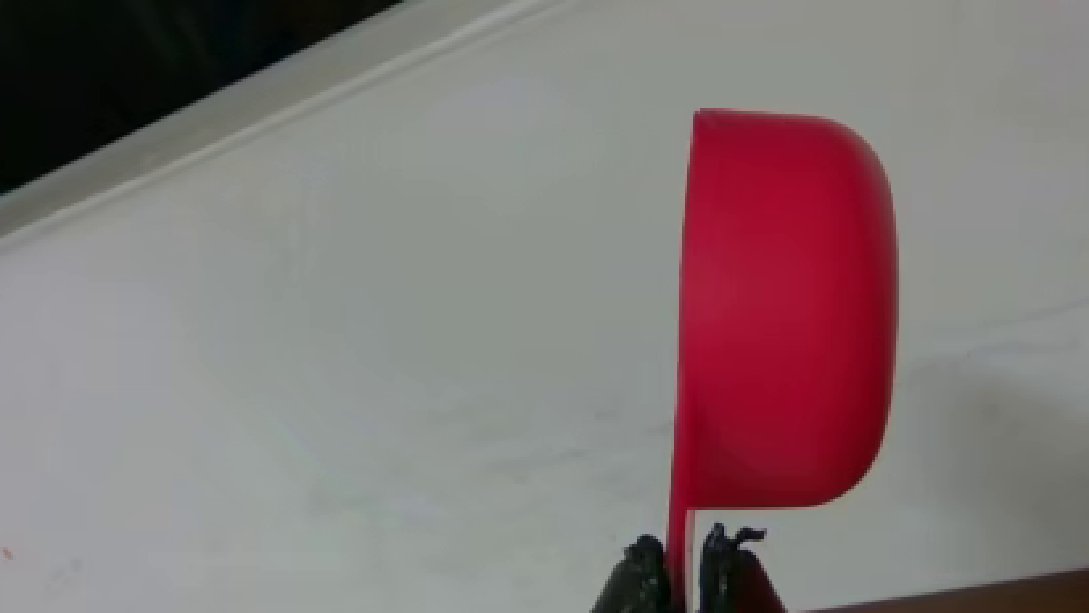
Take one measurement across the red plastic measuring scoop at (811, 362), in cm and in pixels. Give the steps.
Actual span: about 2.4 cm
Opposite edges: (679, 356), (890, 367)
Span in pixels = sqrt((890 - 679)^2 + (367 - 356)^2) = 211 px
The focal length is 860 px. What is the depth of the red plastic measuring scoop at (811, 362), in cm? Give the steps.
Distance from the camera = focal length * actual span / span in pixels = 860 * 2.4 / 211 = 9.8 cm
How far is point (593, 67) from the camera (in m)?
0.372
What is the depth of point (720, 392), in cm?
9.3
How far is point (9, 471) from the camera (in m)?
0.571
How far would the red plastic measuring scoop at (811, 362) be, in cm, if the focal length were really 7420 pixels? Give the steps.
Distance from the camera = focal length * actual span / span in pixels = 7420 * 2.4 / 211 = 84.4 cm
